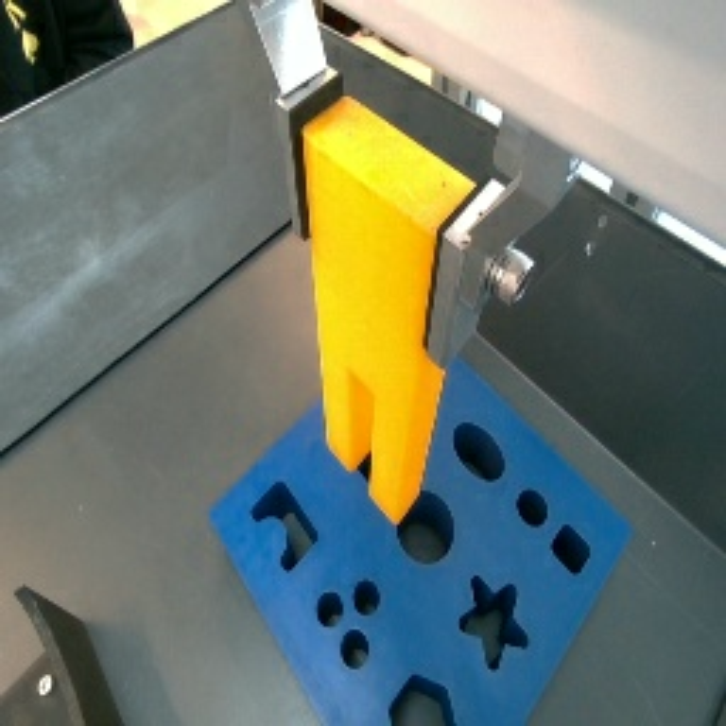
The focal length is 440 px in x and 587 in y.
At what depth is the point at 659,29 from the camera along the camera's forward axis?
0.06 m

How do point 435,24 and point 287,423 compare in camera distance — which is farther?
point 287,423

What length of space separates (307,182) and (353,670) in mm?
243

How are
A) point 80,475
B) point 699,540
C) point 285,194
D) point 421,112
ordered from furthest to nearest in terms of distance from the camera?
point 285,194 > point 421,112 > point 80,475 > point 699,540

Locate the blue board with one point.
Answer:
(429,557)

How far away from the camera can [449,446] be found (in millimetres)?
358

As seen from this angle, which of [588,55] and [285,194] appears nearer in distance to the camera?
[588,55]

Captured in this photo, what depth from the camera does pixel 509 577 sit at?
30.9cm

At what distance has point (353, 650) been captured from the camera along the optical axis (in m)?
0.32

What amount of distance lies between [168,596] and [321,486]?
14.8 cm

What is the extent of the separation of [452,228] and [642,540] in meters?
0.36

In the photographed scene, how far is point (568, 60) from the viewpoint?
0.07 metres

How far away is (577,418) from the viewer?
1.368ft

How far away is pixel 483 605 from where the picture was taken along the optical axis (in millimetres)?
323

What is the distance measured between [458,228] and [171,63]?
20.82 inches

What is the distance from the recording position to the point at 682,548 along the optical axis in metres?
0.36

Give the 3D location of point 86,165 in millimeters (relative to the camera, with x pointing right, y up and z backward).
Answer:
(-291, 160, -475)

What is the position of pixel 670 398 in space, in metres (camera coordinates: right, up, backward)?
(0.253, -0.021, -0.351)
